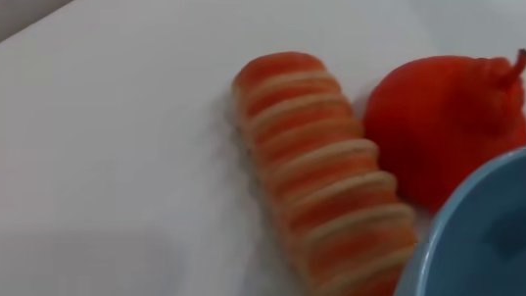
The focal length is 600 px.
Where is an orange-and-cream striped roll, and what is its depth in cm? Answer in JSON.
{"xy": [342, 222], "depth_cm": 26.1}
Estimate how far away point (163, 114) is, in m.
0.332
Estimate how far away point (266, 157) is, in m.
0.292
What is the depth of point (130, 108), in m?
0.332
